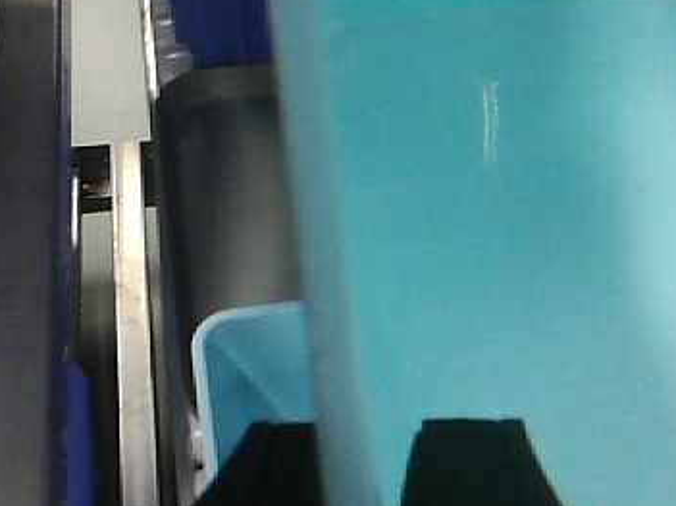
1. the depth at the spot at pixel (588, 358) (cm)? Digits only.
20.9
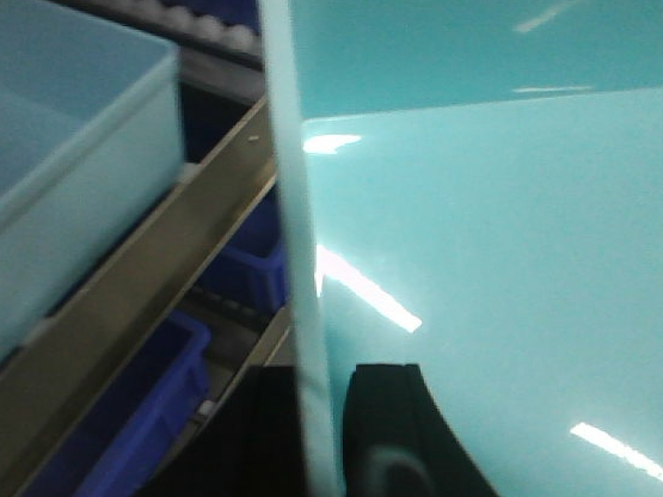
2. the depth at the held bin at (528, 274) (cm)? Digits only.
19.3
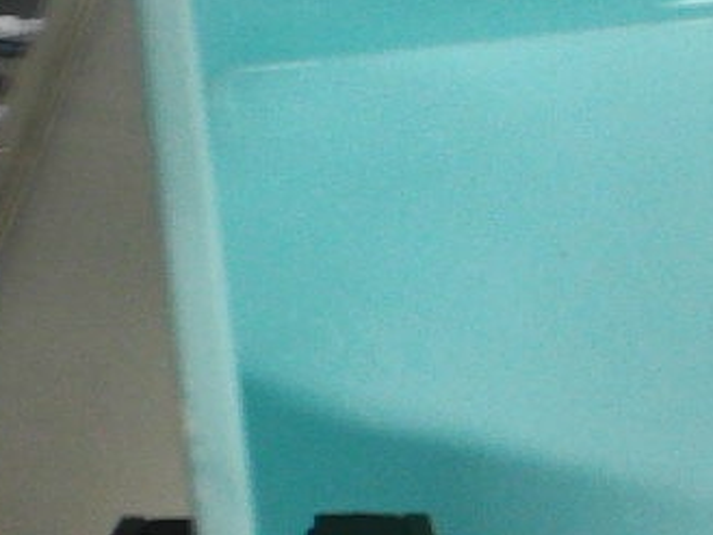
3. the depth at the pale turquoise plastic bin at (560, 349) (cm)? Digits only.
20.1
